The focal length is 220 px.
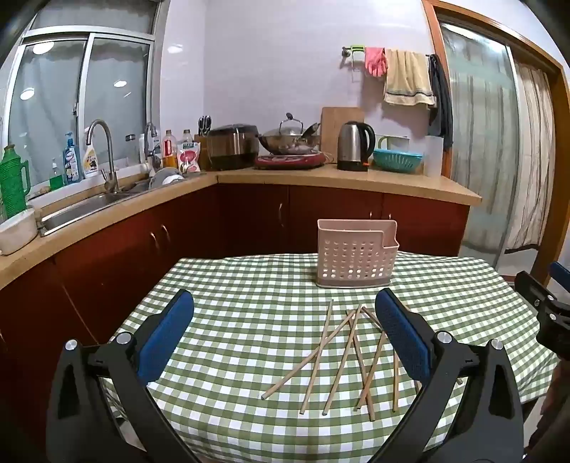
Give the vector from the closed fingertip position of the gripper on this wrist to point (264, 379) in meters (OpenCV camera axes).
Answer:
(-0.031, 0.192, 0.146)

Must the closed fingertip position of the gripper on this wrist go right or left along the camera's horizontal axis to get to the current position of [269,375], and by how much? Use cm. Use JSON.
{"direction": "left", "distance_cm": 2.4}

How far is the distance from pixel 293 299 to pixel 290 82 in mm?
1331

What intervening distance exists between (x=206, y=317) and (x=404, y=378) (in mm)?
385

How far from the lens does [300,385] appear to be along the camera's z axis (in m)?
0.266

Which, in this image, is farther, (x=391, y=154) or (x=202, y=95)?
(x=202, y=95)

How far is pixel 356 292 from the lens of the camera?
18.45 inches

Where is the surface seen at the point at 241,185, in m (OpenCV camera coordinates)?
(-0.194, -0.196, 0.947)

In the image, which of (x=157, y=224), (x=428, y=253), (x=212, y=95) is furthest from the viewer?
(x=212, y=95)

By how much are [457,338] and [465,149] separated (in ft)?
4.931

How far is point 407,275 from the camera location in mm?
506

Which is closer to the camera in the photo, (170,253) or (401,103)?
(170,253)

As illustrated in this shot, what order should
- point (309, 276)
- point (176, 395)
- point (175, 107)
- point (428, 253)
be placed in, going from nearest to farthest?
1. point (176, 395)
2. point (309, 276)
3. point (428, 253)
4. point (175, 107)

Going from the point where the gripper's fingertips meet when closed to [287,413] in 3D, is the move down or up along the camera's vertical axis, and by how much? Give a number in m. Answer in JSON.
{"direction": "down", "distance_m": 0.215}

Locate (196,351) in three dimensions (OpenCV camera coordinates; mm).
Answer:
(-155, 211, 317)

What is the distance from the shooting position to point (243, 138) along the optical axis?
1.053 meters

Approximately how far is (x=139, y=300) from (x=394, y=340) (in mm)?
797

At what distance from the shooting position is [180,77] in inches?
46.79

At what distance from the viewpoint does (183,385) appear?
24.8 cm

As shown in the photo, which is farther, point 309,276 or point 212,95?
point 212,95

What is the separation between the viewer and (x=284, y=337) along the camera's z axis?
360 millimetres

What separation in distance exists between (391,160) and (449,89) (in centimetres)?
65.1

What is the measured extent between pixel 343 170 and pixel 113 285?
3.320 feet

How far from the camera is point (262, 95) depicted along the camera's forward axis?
1295 mm

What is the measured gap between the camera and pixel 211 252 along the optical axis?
100.6cm

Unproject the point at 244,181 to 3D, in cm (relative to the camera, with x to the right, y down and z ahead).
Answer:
(-17.5, -20.8, 92.2)

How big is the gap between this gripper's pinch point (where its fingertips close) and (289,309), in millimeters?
325
